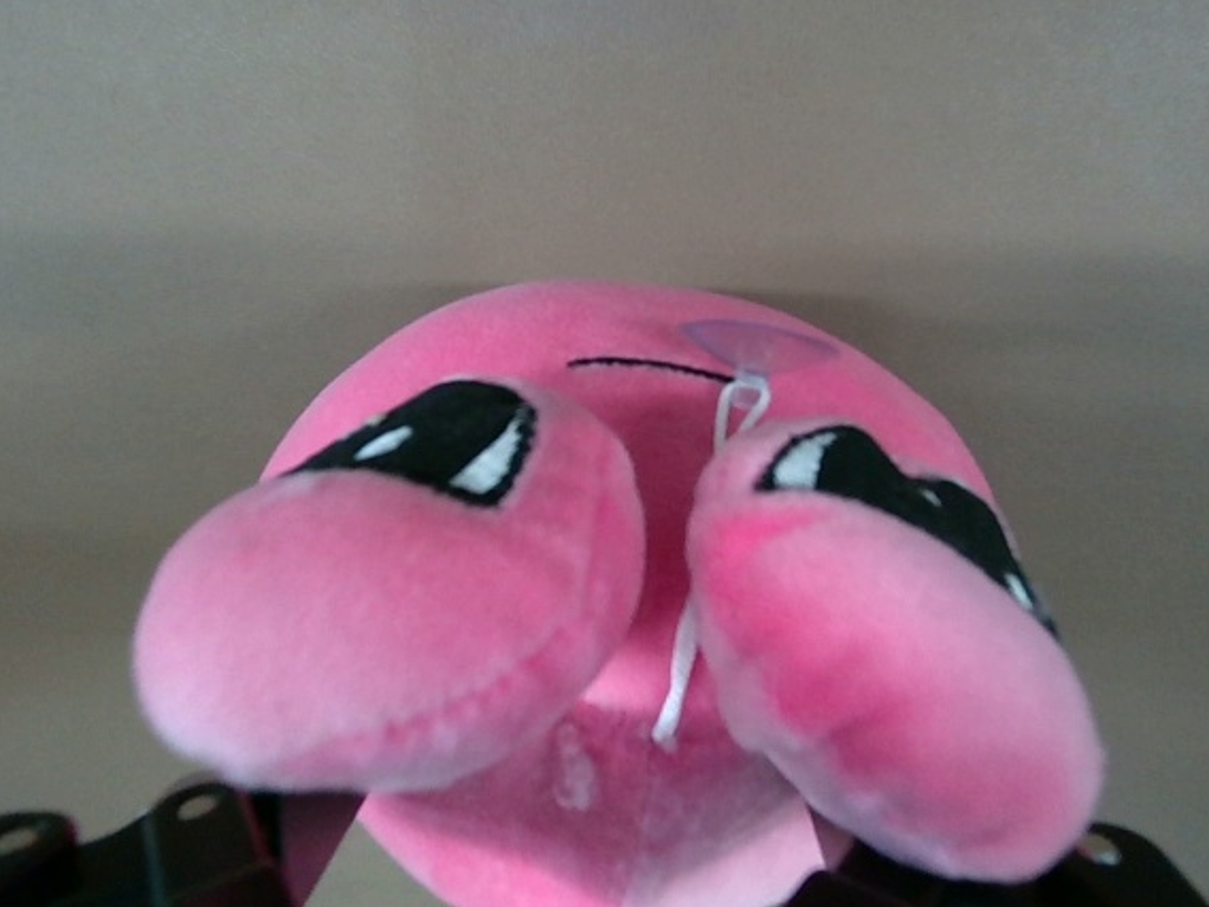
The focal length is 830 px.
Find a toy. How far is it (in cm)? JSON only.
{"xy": [654, 612], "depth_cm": 13.4}
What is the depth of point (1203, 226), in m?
0.229
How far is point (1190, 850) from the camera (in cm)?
29.1
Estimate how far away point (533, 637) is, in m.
0.080
